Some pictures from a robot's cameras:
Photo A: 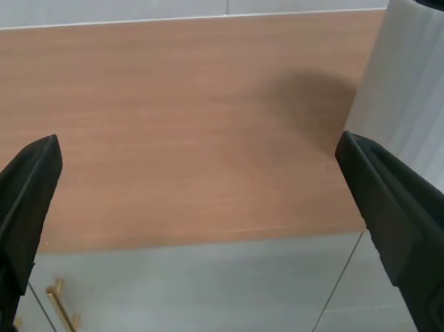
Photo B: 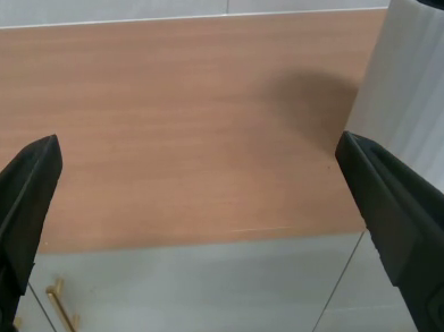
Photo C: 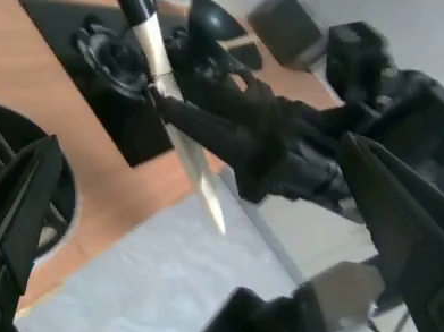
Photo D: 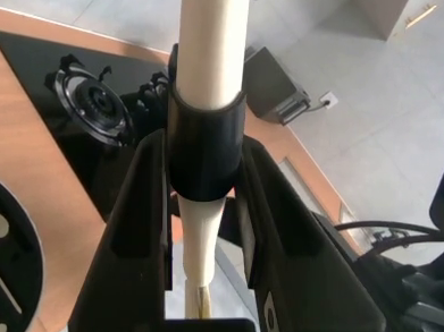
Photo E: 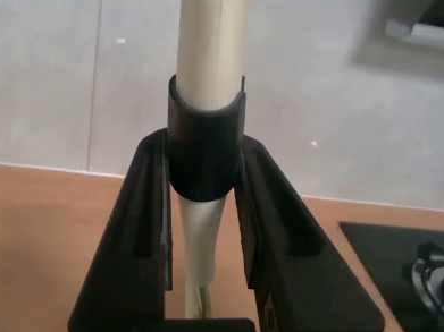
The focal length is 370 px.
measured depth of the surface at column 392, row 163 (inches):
35.5
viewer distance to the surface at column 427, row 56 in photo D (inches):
75.7
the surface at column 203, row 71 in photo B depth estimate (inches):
25.5
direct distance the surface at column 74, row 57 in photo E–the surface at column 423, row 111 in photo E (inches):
27.9
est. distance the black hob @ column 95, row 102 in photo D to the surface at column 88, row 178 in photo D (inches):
8.1
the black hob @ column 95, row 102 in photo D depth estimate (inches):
30.2
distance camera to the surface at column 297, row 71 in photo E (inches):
27.6
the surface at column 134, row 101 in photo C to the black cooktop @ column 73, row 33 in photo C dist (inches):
7.8
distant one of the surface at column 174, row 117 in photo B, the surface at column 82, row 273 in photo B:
surface at column 174, row 117 in photo B
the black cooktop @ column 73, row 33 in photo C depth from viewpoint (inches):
30.2
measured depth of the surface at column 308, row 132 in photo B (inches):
20.8
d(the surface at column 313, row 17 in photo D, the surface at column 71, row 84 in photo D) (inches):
58.1
